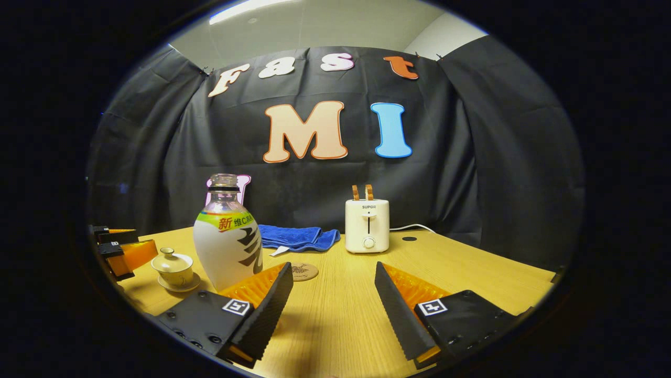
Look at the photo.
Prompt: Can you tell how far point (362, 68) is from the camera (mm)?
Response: about 652mm

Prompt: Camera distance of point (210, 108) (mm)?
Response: about 713mm

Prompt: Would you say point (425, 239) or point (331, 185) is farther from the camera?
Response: point (331, 185)

